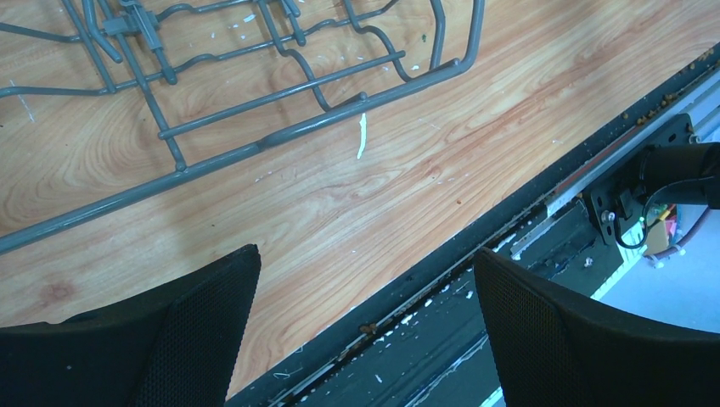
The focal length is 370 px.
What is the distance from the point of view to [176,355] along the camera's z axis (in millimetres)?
85

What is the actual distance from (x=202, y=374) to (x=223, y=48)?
0.660 ft

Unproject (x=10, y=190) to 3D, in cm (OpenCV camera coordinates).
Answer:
(-18.7, -0.9, 19.1)

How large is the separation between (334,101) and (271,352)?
181mm

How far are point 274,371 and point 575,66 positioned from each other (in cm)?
38.8

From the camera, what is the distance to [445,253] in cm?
31.9

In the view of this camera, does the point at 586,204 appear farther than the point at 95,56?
Yes

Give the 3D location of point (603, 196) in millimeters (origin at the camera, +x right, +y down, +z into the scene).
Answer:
(248, -11, 380)

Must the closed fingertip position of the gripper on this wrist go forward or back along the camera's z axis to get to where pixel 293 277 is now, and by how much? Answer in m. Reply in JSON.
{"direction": "forward", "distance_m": 0.106}

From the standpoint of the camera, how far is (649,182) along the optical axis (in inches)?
15.24

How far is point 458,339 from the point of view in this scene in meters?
0.32

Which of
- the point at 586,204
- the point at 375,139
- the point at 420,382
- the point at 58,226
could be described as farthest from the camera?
the point at 586,204

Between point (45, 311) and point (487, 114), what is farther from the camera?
point (487, 114)

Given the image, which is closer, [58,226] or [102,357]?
[102,357]

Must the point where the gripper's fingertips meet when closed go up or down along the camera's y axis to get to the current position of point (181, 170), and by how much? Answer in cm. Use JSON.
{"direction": "up", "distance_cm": 3.4}

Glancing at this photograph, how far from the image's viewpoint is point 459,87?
30.4cm

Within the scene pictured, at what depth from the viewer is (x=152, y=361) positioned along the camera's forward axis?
0.08 metres

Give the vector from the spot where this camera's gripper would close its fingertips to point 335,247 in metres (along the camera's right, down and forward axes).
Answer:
(-0.022, 0.011, 0.118)

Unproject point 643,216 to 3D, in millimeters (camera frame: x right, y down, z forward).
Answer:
(312, 11, 409)

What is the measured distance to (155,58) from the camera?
0.21m

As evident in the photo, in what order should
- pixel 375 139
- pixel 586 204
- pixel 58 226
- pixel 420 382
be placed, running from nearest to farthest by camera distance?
pixel 58 226
pixel 375 139
pixel 420 382
pixel 586 204

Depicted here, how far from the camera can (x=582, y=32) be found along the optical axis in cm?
36.1

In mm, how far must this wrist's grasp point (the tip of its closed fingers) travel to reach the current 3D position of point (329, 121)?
64

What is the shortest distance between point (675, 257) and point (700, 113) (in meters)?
0.19

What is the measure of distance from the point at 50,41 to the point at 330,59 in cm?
15.8

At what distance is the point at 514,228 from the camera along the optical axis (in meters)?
0.34

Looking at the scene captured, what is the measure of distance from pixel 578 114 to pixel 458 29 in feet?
0.53
